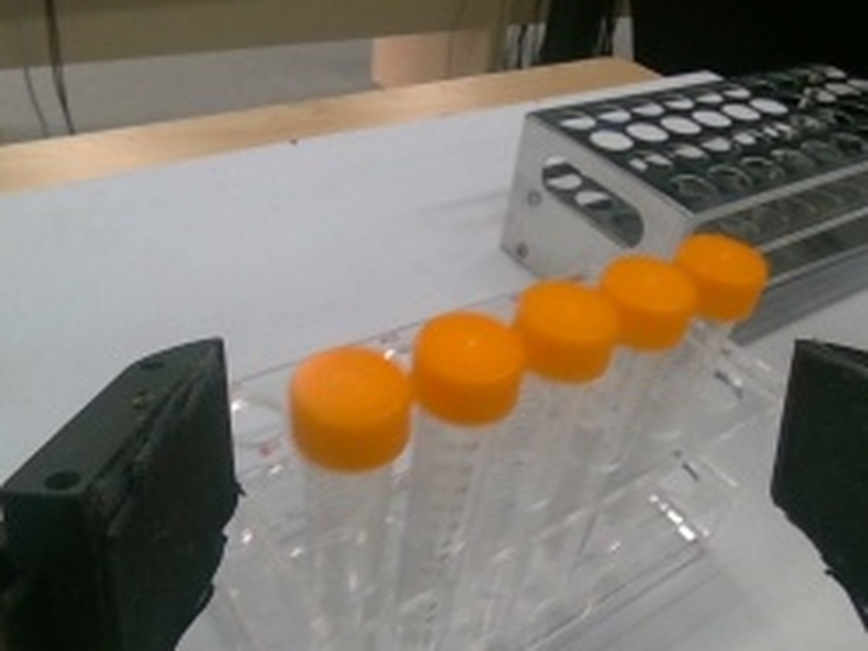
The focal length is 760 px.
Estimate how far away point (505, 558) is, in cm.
17.5
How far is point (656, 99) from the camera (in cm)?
38.4
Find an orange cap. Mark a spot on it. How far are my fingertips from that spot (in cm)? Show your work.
Where the fingertips would meet: pixel (494, 387), depth: about 11.2 cm
Orange cap: pixel (348, 390), depth: about 12.6 cm
Ahead = object depth - fingertip depth = 12.6 - 11.2 = 1.4 cm
Right of the fingertips: about -2.3 cm
Down from the fingertips: about 0.1 cm
Total distance = sqrt(ahead^2 + right^2 + down^2) = sqrt(1.4^2 + (-2.3)^2 + 0.1^2) = 2.7 cm
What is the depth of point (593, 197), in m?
0.349
